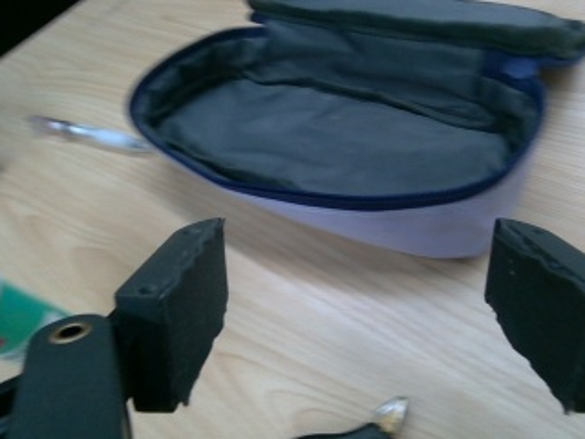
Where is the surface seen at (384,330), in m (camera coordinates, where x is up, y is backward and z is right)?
(-0.047, -0.168, 0.040)

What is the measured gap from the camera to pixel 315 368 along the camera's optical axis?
0.168m

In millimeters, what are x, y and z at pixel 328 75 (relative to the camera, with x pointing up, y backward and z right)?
(94, -258, 24)

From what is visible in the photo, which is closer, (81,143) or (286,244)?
(286,244)

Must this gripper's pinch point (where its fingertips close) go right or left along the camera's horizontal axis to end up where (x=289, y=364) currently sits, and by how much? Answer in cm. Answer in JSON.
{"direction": "left", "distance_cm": 1.9}

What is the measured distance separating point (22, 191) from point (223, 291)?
27.8 cm

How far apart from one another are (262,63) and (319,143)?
0.093m

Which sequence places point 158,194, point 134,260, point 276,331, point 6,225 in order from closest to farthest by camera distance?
point 276,331
point 134,260
point 158,194
point 6,225

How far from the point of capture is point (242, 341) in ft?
0.609

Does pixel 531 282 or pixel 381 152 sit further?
pixel 381 152

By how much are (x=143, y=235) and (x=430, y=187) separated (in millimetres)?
166

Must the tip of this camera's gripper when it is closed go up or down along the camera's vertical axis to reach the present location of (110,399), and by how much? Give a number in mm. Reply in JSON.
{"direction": "down", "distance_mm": 17}

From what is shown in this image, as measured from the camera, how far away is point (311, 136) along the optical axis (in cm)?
23.6

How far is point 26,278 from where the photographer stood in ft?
0.826

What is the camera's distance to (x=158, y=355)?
2.72 inches

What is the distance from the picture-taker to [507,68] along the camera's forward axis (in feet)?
0.597

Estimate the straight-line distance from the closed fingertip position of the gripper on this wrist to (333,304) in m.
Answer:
0.077

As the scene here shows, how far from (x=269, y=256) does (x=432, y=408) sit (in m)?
0.103

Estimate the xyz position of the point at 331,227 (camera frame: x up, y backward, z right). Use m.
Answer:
(-0.004, -0.180, 0.018)

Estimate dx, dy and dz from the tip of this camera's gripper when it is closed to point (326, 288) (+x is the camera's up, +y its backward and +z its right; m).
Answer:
(-0.026, -0.076, -0.002)

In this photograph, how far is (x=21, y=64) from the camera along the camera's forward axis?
44.0cm

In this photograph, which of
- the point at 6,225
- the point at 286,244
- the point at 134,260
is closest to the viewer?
the point at 286,244

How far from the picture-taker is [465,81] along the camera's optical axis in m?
0.203

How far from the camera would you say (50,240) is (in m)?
0.265

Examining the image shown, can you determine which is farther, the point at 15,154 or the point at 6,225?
the point at 15,154

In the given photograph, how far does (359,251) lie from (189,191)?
0.118 metres

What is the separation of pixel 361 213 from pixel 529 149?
2.89 inches
